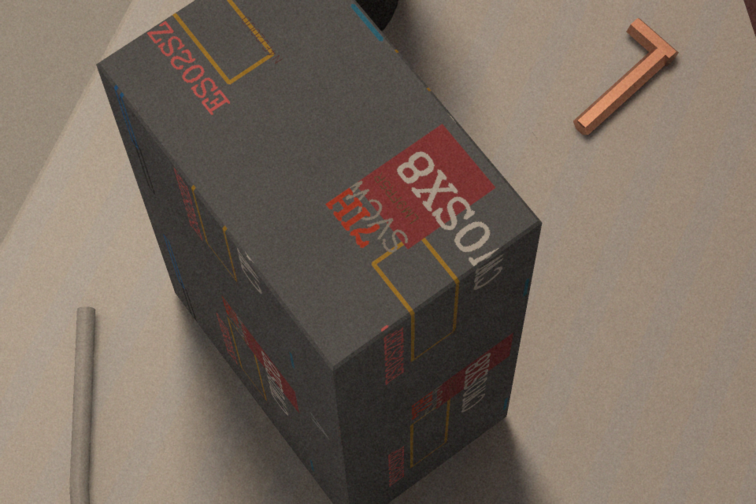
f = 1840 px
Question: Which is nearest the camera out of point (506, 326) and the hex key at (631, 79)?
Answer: point (506, 326)

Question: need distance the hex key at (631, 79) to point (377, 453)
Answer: 0.187 m

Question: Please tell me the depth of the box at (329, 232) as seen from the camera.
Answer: 0.450 m

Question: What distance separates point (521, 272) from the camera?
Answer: 0.477 m

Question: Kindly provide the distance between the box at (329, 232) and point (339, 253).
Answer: 0.006 m

